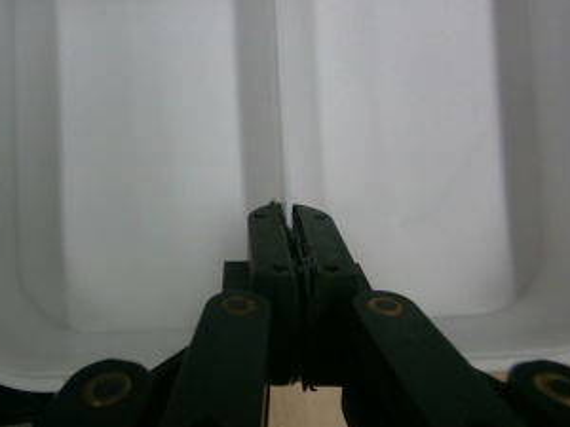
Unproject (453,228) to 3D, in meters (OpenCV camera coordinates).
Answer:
(0.071, 0.006, 0.181)

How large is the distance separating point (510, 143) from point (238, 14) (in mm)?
129

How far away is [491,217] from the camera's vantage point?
18.3 cm

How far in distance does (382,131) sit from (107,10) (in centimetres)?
13.0

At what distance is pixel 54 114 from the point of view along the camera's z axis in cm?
16.8

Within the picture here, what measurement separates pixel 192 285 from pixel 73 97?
9.6cm

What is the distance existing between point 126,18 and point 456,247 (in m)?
0.17

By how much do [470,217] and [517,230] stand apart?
2.1 cm

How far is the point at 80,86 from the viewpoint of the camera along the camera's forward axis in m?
0.17

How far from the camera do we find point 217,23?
0.577ft

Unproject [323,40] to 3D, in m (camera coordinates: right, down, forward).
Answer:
(0.016, -0.075, 0.179)

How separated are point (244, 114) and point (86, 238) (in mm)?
85

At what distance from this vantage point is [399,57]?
0.18 meters

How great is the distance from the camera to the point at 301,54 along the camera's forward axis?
6.97 inches

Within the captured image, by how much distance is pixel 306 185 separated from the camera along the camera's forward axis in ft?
0.57

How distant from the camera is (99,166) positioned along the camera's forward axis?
0.17 metres

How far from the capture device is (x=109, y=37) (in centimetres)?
17.2

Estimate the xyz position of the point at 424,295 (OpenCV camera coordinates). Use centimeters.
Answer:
(5.8, 3.4, 17.9)
